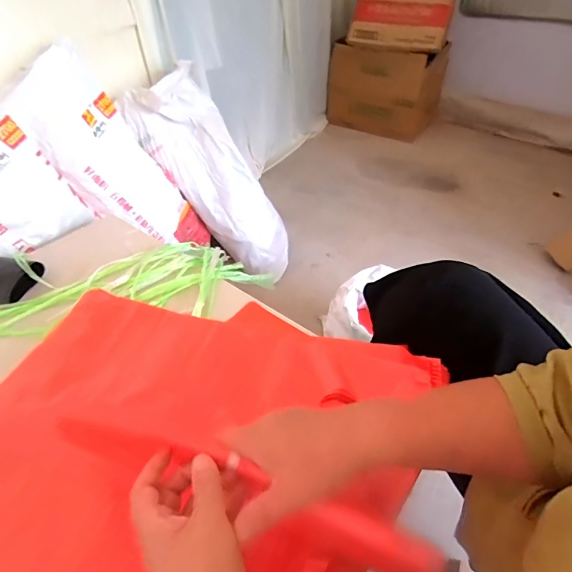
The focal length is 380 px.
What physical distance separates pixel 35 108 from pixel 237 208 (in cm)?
55.8

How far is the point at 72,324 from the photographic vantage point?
1.860ft

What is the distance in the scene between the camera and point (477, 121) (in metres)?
1.897

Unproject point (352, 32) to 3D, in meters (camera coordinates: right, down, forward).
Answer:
(0.295, -1.118, 1.669)

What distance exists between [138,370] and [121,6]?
1026mm

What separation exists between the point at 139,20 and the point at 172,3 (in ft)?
0.806

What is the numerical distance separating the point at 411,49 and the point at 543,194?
0.836 meters

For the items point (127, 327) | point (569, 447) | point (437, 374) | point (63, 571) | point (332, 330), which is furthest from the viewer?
point (332, 330)

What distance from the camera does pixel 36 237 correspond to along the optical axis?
31.58 inches

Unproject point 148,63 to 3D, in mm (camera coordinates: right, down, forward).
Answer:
(-418, -677, 1154)

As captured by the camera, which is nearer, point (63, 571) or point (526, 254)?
point (63, 571)

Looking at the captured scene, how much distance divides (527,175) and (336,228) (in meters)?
0.867

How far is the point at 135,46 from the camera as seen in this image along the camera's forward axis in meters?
1.095

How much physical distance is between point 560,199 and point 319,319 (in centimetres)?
112.8

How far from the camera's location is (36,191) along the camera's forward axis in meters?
0.792

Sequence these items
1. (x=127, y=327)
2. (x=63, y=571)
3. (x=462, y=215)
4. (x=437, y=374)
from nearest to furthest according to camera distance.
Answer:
(x=63, y=571)
(x=437, y=374)
(x=127, y=327)
(x=462, y=215)

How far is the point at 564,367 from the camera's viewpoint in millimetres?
333

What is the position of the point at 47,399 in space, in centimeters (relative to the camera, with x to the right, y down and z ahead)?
(-30.7, 14.6, 48.7)

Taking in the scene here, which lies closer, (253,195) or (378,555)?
(378,555)

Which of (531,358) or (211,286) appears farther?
(211,286)

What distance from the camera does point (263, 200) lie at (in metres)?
1.215

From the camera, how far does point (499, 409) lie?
32.2cm

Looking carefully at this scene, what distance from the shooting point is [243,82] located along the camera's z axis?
5.630 feet
